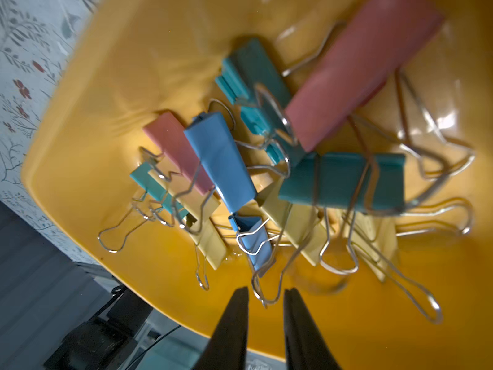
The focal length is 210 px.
Would a student be correct in claiming the camera is closer to the pink clip seen at (391,27) than to the yellow clip seen at (274,206)?
Answer: yes
If the true camera distance of the pink clip seen at (391,27) were mistakenly recorded as the distance of the teal clip seen at (340,166), would the recorded value for the teal clip seen at (340,166) be too low or too high?
Answer: too low
In a right-to-left scan of the image, is the teal clip seen at (340,166) met before or after the midpoint?
Answer: before
Which way, left or right, is the wrong direction to pan the camera to centre the pink clip seen at (391,27)?
Answer: left
